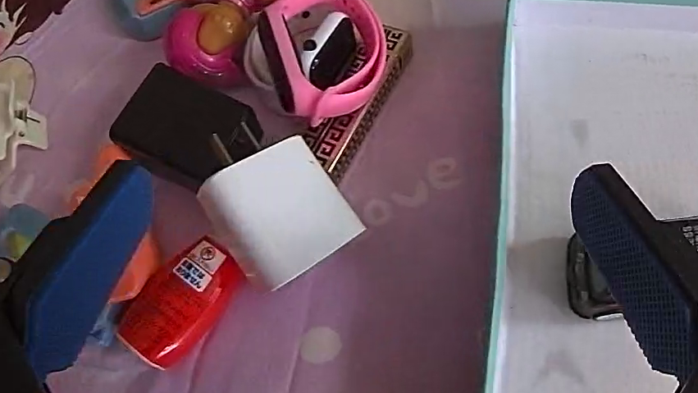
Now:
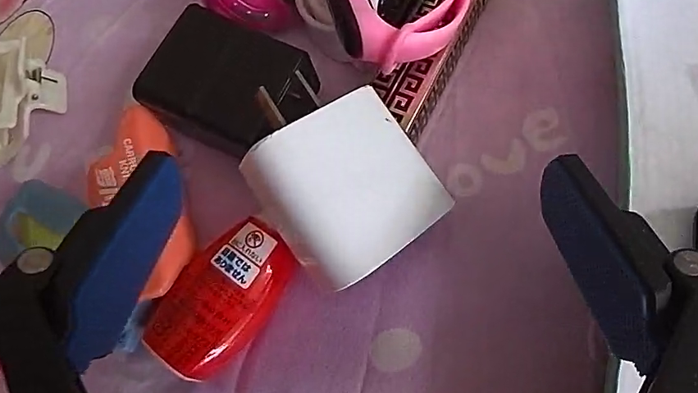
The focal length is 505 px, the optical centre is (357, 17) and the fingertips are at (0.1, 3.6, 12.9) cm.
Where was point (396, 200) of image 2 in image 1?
[319, 227]
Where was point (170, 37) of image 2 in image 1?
[140, 90]
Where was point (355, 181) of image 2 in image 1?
[287, 210]
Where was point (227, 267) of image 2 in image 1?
[186, 275]
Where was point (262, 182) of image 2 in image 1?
[214, 209]
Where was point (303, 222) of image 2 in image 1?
[246, 242]
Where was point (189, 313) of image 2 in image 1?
[154, 311]
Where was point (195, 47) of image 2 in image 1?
[160, 99]
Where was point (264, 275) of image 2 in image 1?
[215, 282]
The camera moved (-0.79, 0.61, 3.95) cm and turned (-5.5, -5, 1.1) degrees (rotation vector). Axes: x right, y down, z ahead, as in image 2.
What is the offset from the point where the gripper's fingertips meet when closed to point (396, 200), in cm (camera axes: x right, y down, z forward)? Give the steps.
Same point in image 1: (319, 227)
Lens distortion: too large to triangulate
Depth by eye ≈ 12.0 cm
Right of the camera ≈ 1.0 cm
Down from the camera ≈ 4.6 cm
From the fingertips = (right, down, depth) − fingertips = (1.0, 4.6, 12.0) − (0.1, 3.6, 12.9) = (0.9, 1.0, -0.9) cm
If I closed now, would that point be between the fingertips? yes
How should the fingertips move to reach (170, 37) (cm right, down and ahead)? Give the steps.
Same point in image 1: (140, 90)
Lens distortion: too large to triangulate
Depth by eye ≈ 16.9 cm
Right of the camera ≈ -6.6 cm
Down from the camera ≈ 0.7 cm
From the fingertips = (right, down, depth) − fingertips = (-6.6, 0.7, 16.9) − (0.1, 3.6, 12.9) = (-6.7, -2.9, 4.0) cm
If I closed now, would that point be between the fingertips? no
